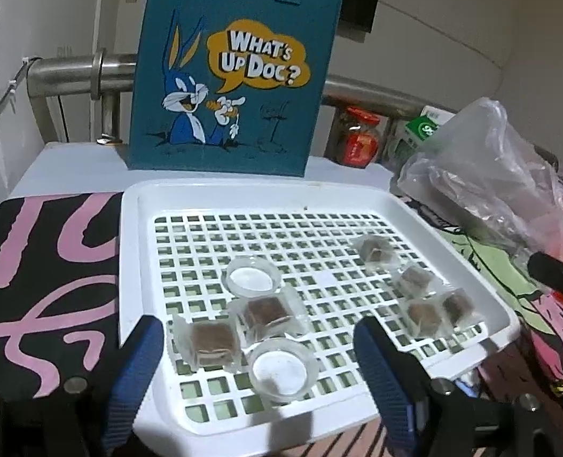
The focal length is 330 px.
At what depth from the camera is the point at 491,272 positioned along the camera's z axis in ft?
1.236

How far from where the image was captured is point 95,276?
0.229m

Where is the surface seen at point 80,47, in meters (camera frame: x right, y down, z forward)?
(-0.496, -0.464, 0.620)

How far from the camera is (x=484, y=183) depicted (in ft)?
1.466

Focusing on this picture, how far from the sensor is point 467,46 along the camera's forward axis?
6.208 ft

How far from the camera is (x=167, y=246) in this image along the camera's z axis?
0.875 ft

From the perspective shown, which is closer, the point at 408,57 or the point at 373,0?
the point at 373,0

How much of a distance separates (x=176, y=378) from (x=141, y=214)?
16.0 cm

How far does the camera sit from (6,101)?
28.6 cm

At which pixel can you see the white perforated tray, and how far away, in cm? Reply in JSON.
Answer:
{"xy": [368, 198], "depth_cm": 41.1}

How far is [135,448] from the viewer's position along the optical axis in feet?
0.439

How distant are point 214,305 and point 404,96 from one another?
62.0cm

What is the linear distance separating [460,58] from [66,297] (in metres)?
2.638

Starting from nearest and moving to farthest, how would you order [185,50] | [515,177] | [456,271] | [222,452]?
[222,452] → [456,271] → [185,50] → [515,177]

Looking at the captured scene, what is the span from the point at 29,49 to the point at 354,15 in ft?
5.428

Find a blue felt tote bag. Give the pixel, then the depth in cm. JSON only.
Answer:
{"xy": [230, 60], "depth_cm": 39.3}

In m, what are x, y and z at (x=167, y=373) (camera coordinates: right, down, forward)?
(-0.065, 0.085, 0.170)

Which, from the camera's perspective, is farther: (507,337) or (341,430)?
(507,337)

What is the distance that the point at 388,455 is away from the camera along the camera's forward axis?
0.160 m
